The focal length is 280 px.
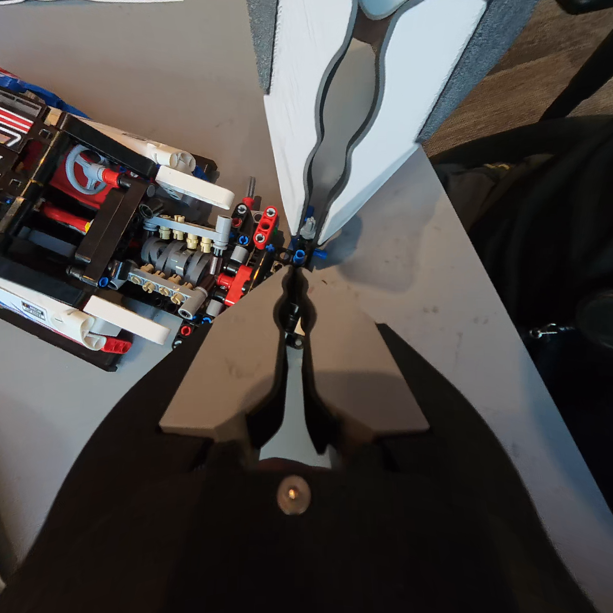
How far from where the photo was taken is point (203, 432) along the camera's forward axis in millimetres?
64

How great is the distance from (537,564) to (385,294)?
0.14 m

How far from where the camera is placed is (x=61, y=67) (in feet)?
0.65

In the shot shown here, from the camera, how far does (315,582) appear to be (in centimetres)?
4.2

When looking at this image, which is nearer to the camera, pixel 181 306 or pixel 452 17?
pixel 452 17

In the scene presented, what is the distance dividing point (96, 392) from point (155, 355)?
0.04 meters

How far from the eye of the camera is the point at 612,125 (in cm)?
19.7

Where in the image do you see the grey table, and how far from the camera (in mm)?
[415, 289], 179 mm

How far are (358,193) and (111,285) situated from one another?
0.13m

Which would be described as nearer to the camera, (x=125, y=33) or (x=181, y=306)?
(x=181, y=306)

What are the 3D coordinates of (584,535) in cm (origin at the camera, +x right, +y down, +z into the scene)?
(14.6, 12.1, 15.9)

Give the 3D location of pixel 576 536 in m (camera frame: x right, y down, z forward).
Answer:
(0.142, 0.122, 0.159)

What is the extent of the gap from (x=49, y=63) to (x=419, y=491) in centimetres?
33.3

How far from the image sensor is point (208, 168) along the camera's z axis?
0.18 metres

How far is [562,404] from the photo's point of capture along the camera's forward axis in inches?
6.86

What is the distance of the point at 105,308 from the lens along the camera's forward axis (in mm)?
127

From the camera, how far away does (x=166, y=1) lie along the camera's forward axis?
20.7cm

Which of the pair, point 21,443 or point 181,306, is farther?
point 21,443
